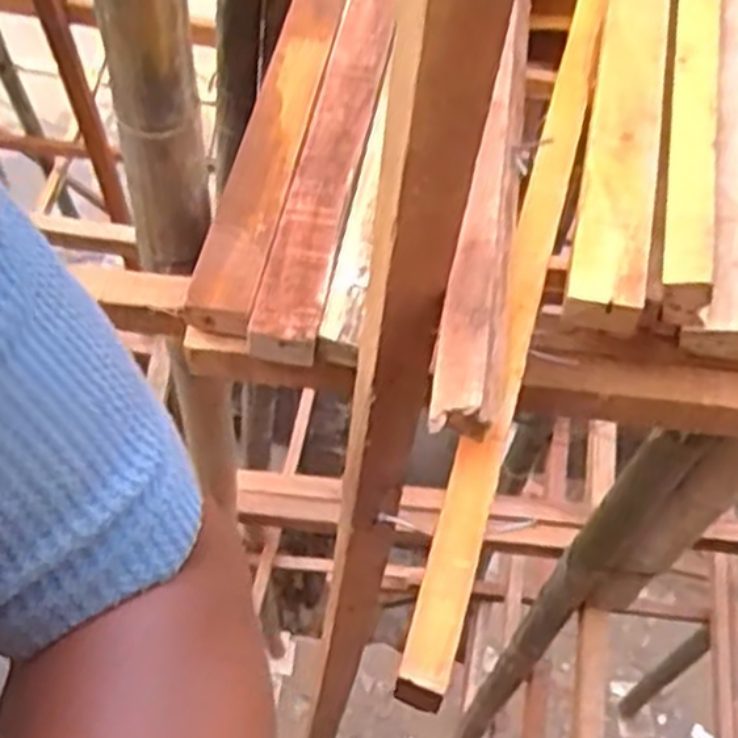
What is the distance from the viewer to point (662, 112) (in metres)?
0.868

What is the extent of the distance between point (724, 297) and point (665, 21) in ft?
0.928

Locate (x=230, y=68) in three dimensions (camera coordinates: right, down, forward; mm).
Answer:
(-208, -451, 1425)

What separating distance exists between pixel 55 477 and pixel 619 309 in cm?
58.1

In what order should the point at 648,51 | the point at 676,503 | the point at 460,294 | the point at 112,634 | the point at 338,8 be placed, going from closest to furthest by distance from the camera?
the point at 112,634
the point at 460,294
the point at 648,51
the point at 338,8
the point at 676,503

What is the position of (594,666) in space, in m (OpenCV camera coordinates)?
(0.378, 0.498, 1.613)

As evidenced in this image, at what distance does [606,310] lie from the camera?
75.7 centimetres

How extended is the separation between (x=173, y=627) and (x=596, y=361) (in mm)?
641

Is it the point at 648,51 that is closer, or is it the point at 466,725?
the point at 648,51

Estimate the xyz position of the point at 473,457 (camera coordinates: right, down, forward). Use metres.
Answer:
(0.076, 0.065, 0.698)

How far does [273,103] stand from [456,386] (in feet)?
1.503

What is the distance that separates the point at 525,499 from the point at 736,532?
34.6 cm

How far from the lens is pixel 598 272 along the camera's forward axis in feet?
2.560

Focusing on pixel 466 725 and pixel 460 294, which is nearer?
pixel 460 294

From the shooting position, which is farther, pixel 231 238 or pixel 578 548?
pixel 578 548

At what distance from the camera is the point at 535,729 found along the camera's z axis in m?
2.045

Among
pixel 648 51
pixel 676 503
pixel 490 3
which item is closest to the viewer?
pixel 490 3

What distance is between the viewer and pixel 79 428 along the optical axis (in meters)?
0.261

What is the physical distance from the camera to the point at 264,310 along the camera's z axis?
820 mm

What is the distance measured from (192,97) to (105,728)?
2.152 ft

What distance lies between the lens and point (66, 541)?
259mm

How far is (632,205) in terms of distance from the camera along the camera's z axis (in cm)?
80.8

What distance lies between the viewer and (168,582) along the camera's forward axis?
0.288 metres
